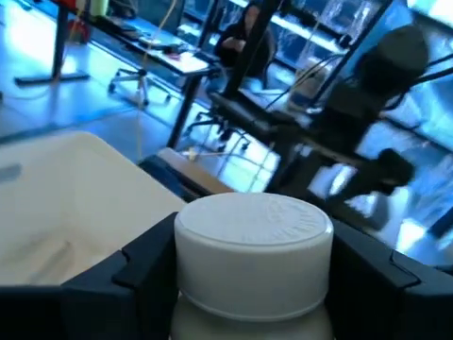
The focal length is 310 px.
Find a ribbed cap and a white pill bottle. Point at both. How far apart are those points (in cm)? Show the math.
Ribbed cap: pixel (254, 227), depth ~ 8.2 cm
White pill bottle: pixel (254, 247), depth ~ 7.3 cm
Offset in the image plane ~ 0.4 cm
Depth offset = 8.2 - 7.3 = 0.9 cm
Distance = sqrt(offset in the image plane**2 + depth offset**2) = sqrt(0.4**2 + 0.9**2) = 1.0 cm
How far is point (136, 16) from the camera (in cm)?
242.0
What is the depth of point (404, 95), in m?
0.383
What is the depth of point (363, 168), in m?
0.378
